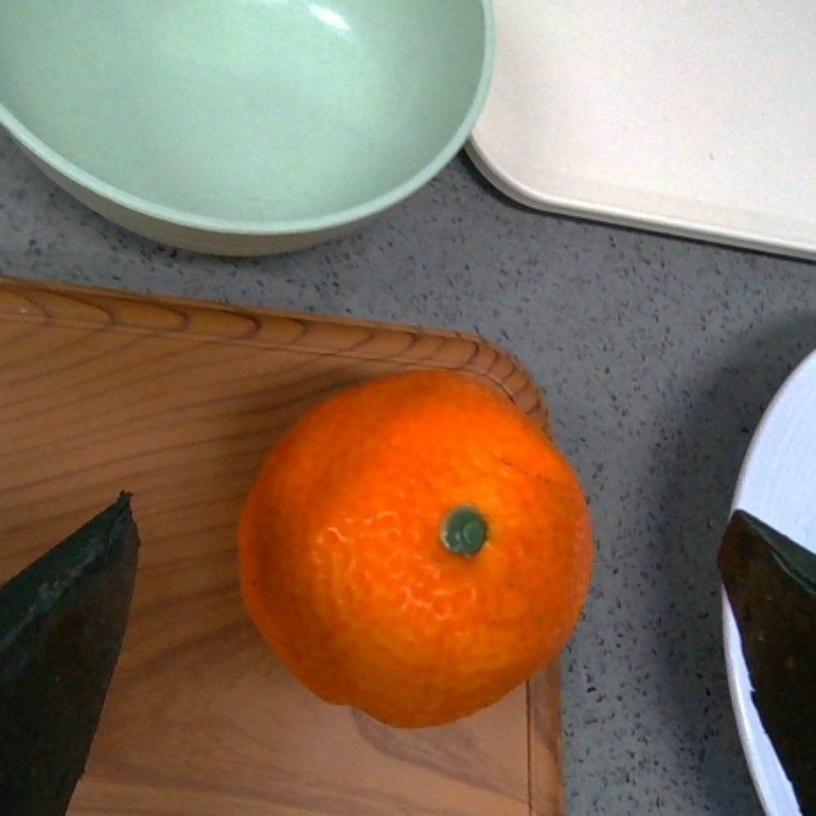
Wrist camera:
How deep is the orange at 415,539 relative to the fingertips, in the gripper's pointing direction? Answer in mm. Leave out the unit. 15
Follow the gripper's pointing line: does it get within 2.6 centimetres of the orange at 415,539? Yes
